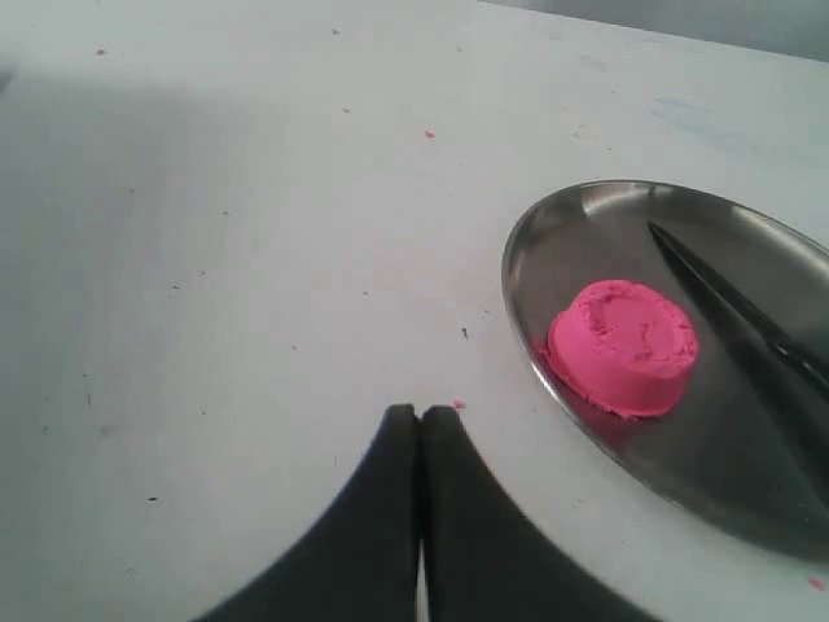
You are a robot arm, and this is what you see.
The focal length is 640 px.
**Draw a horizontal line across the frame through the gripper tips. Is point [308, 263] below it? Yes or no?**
No

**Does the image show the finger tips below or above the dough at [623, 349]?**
Below

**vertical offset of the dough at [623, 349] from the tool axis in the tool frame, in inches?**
2.5 inches down

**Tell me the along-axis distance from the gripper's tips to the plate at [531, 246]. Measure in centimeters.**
26.7 centimeters

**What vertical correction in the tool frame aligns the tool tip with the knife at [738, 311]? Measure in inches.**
3.1 inches down

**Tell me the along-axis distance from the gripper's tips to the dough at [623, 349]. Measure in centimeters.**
17.0 centimeters

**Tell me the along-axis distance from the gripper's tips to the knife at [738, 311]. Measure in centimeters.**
25.4 centimeters

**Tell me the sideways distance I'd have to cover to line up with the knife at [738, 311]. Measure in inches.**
7.6 inches right

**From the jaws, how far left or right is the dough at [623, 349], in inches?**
3.8 inches right

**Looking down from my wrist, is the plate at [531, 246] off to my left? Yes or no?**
No

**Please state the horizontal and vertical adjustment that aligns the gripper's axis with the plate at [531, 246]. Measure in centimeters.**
7.0 centimeters right / 4.3 centimeters down

